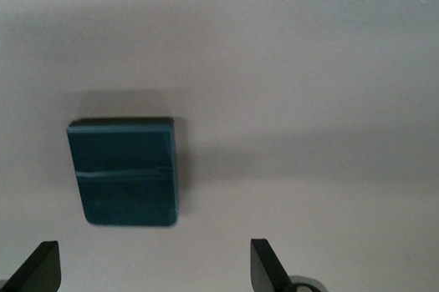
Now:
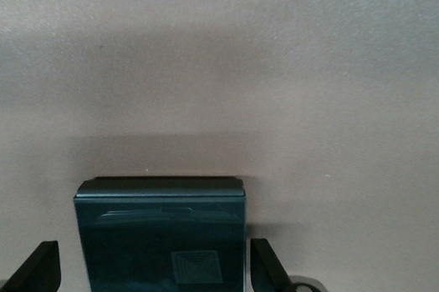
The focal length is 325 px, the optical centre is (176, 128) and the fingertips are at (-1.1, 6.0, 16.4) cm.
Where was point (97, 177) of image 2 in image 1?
[81, 119]
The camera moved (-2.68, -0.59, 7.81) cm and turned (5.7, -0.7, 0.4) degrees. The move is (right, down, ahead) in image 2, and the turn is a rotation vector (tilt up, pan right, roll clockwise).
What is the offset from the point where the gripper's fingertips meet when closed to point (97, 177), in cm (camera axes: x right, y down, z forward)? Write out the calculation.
In image 1: (81, 119)
Lens distortion: small
With the camera's turn undone = (81, 119) rotated by (-5.7, 0.7, -0.4) degrees = (85, 152)
Disparity in y = 152 - 177 = -25 px
Pixels from centre = 152 - 128 = 24 px
Depth = (focal length * move down - pixels from centre * move ahead) / disparity = (325 * (-0.59) - 24 * 7.81) / (-25) = (-191.75 - 187.44) / (-25) = -379.19 / (-25) = 15.2 cm
Right of the camera = (x - centre x) * depth / focal length = (97 - 176) * 15.2 / 325 = -3.7 cm
Down from the camera = (y - centre y) * depth / focal length = (177 - 128) * 15.2 / 325 = 2.3 cm
Offset = (right, down, depth) - fingertips = (-3.7, 2.3, 15.2) - (-1.1, 6.0, 16.4) = (-2.6, -3.7, -1.2) cm
Would the fingertips close on that exact spot? no
